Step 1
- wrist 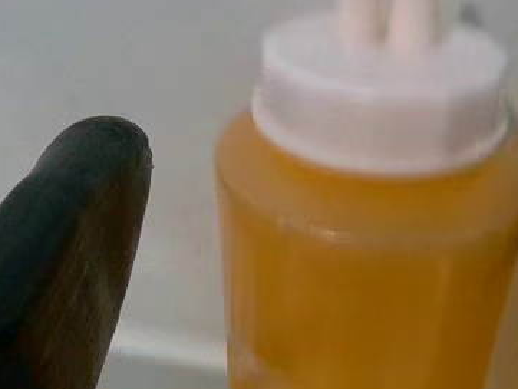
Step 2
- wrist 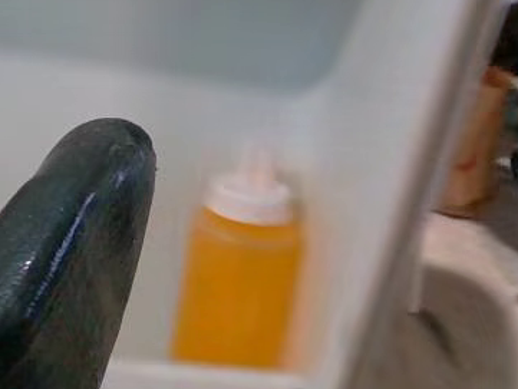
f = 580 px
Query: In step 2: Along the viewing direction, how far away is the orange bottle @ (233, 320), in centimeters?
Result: 27.7 centimeters
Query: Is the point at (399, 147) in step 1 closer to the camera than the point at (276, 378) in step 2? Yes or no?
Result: yes
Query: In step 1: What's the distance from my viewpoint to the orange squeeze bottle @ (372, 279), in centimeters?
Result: 6.7 centimeters
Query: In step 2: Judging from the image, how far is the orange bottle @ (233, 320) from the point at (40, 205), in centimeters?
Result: 21.4 centimeters
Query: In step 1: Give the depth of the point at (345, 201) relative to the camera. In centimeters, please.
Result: 6.7 centimeters
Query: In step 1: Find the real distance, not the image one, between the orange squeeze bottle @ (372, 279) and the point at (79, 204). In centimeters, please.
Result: 3.6 centimeters
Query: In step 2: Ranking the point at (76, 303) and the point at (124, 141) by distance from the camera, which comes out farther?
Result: the point at (124, 141)
